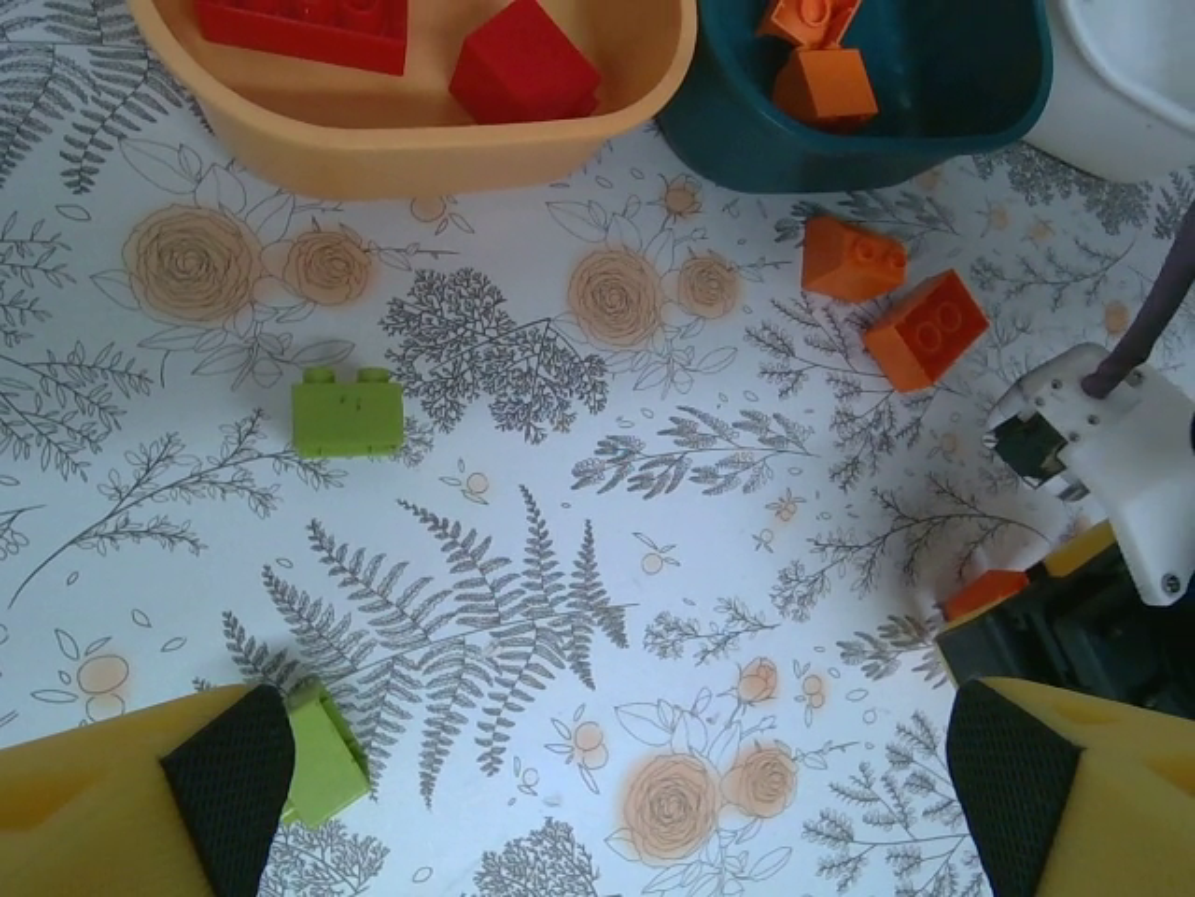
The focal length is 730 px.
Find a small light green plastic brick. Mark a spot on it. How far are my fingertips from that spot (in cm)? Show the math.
Where the fingertips would meet: pixel (617, 716), depth: about 9.4 cm
Small light green plastic brick: pixel (322, 754), depth: about 20.4 cm
Ahead = object depth - fingertip depth = 20.4 - 9.4 = 11.0 cm
Right of the fingertips: about -8.1 cm
Down from the fingertips: about 5.1 cm
Straight-line distance = sqrt(ahead^2 + right^2 + down^2) = sqrt(11.0^2 + (-8.1)^2 + 5.1^2) = 14.6 cm
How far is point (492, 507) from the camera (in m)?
0.260
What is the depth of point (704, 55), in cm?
24.6
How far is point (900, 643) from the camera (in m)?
0.315
